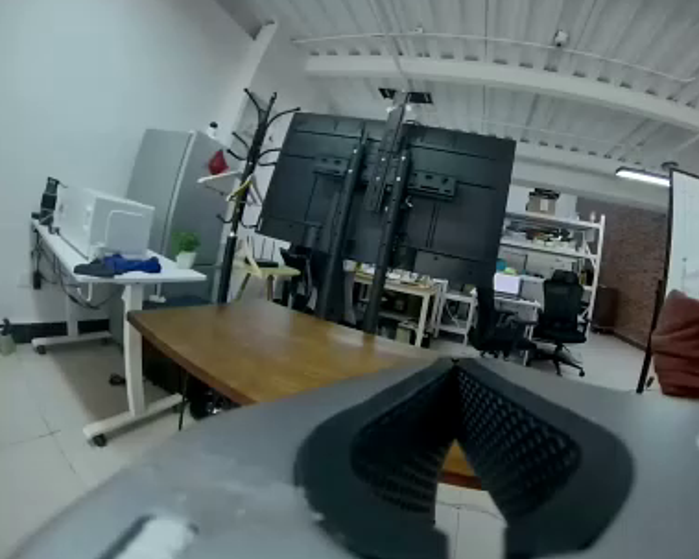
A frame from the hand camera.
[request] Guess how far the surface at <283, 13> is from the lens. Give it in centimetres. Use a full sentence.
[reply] The camera is separated from the surface at <283, 13> by 201.0 cm.
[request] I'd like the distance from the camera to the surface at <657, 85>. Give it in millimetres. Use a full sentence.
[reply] Seen from the camera, the surface at <657, 85> lies at a depth of 996 mm.
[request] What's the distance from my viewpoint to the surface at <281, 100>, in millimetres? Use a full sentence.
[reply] The surface at <281, 100> appears at a camera distance of 2637 mm.
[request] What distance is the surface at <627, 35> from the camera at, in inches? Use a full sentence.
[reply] The camera is separated from the surface at <627, 35> by 31.2 in.
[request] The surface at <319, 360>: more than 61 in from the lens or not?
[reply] no
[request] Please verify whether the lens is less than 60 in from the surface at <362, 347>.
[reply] yes
